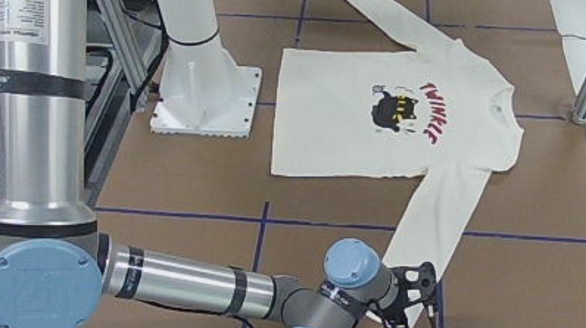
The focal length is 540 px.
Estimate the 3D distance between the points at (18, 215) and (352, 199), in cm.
81.6
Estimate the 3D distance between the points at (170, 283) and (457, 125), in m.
0.923
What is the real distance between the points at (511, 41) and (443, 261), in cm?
83.6
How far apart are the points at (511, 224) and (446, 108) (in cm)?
39.9
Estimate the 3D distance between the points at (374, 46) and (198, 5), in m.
0.603
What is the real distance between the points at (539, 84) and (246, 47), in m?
0.859
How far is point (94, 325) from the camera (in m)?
1.104
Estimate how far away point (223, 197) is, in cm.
129.4
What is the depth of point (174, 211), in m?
1.270
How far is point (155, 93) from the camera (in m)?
1.463
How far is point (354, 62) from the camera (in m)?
1.586
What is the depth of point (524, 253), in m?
1.210
